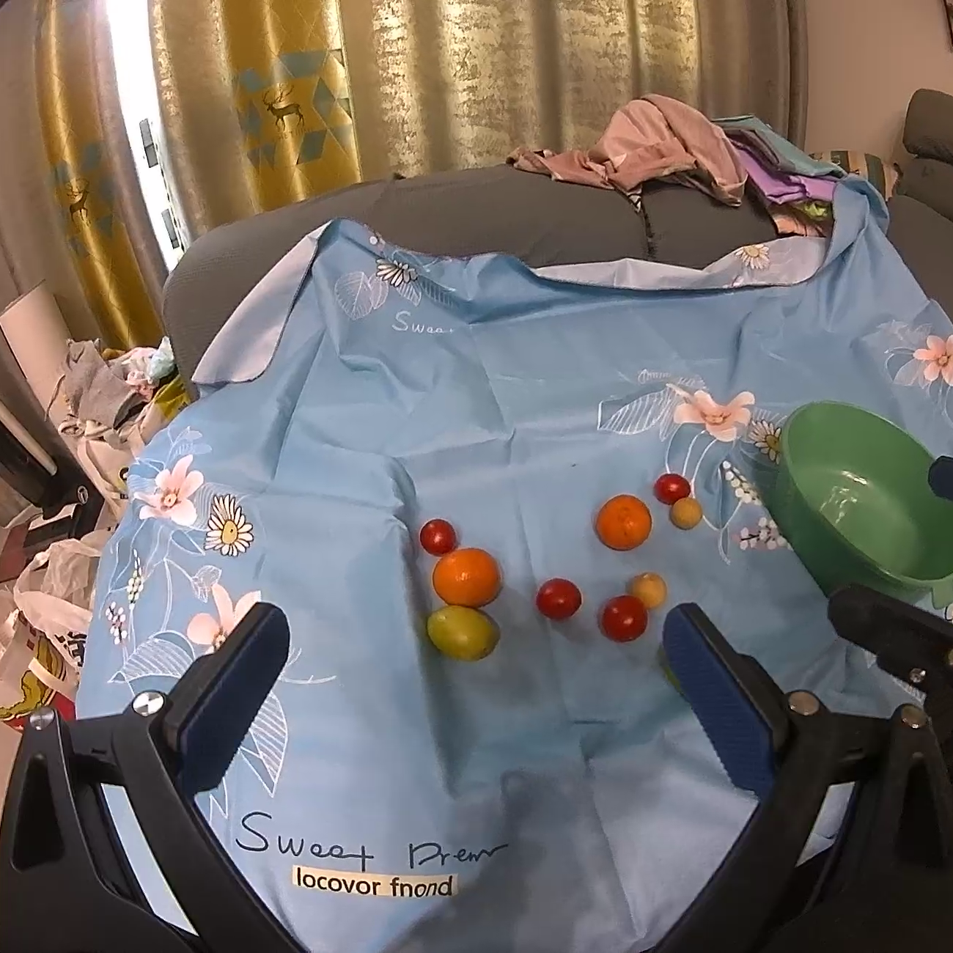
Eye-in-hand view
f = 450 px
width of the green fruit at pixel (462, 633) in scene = 5 centimeters
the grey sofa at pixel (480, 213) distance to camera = 56 centimeters
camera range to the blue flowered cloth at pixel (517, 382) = 48 centimeters
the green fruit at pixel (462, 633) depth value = 27 centimeters
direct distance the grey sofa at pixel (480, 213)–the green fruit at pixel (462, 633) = 55 centimeters
